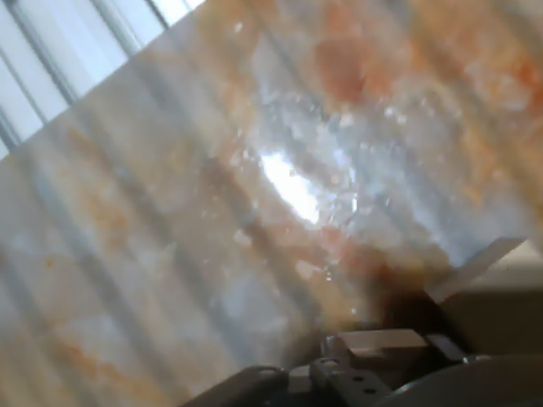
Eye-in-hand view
Prompt: What is the depth value of the medium cube near 507,297? Give it in centimeters. Reply in plain English.
Response: The depth is 26.3 cm.

Prompt: If I'm looking through this camera, how far away is the surface at 102,154? Give it in centimeters. Reply in plain English.
Response: Roughly 34.1 cm.

Prompt: camera to the surface at 54,67 distance pls
Give it in centimeters. Reply in plain English.
Response: 34.9 cm or so.

